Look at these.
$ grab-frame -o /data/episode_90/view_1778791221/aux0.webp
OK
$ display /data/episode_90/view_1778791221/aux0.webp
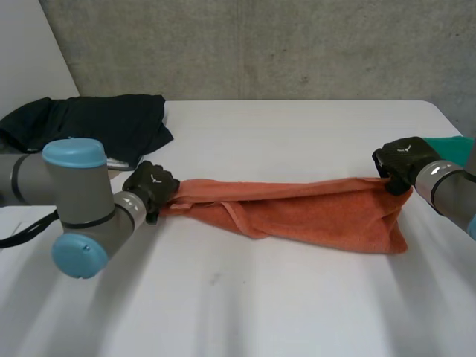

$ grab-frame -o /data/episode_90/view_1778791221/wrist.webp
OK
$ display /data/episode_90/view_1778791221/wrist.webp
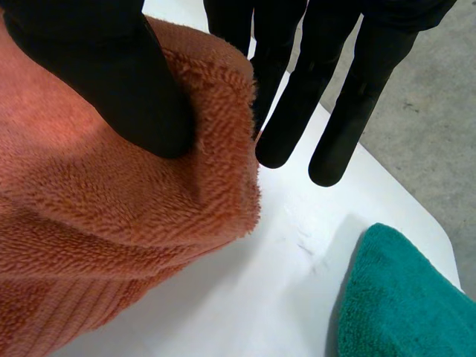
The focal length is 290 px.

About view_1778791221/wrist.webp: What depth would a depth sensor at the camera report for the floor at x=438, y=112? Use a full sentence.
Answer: Relative to the camera, the floor at x=438, y=112 sits at a depth of 0.502 m.
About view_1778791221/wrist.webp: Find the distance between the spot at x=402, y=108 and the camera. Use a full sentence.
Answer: The camera sees the spot at x=402, y=108 at a depth of 0.527 m.
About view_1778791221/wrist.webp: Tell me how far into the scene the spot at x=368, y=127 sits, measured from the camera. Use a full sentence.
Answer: The estimated depth of the spot at x=368, y=127 from the camera is 0.568 m.
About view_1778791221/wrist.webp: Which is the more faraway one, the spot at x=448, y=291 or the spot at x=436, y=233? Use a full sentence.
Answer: Given the spot at x=448, y=291 and the spot at x=436, y=233, the farther one from the lens is the spot at x=436, y=233.
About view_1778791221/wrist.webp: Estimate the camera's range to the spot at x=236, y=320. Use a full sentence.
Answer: The distance between the camera and the spot at x=236, y=320 comes out to 0.184 m.
